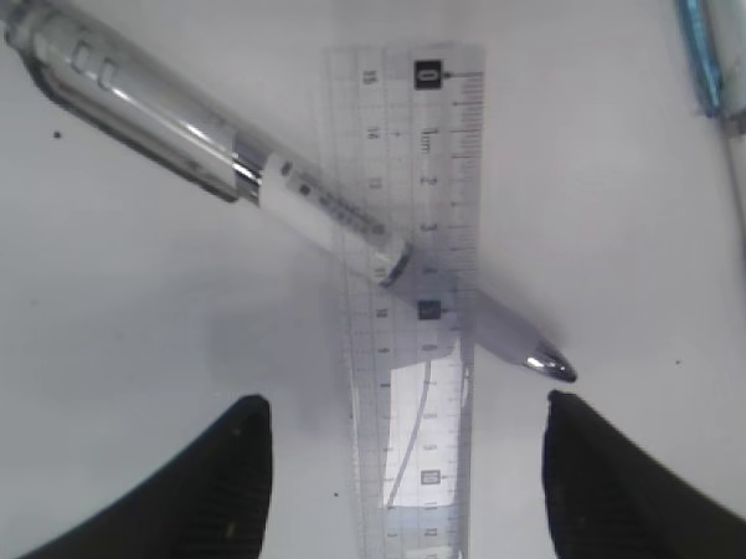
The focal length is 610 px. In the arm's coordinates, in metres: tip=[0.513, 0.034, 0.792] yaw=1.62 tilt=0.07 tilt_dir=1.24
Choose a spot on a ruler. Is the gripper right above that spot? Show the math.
Ruler: pixel (406, 104)
Where the gripper would land: (399, 359)
Error right in the image ≈ 0.001 m
Error up in the image ≈ 0.060 m
Image right, in the arm's axes = (cos(yaw), sin(yaw)) = (cos(1.62), sin(1.62)) = (-0.049, 0.999)
Image up, in the arm's axes = (-sin(yaw), cos(yaw)) = (-0.999, -0.049)
Move = error right · image right + error up · image up = 0.001 · (-0.049, 0.999) + 0.060 · (-0.999, -0.049) = (-0.060, -0.002) m
Goal = tip + move = (0.513, 0.034) + (-0.060, -0.002) = (0.453, 0.032) m
Length of the move = √((-0.060)² + (-0.002)²) = 0.060 m
Lined up (within 0.02 m)? 0.060 ≥ 0.02, so no
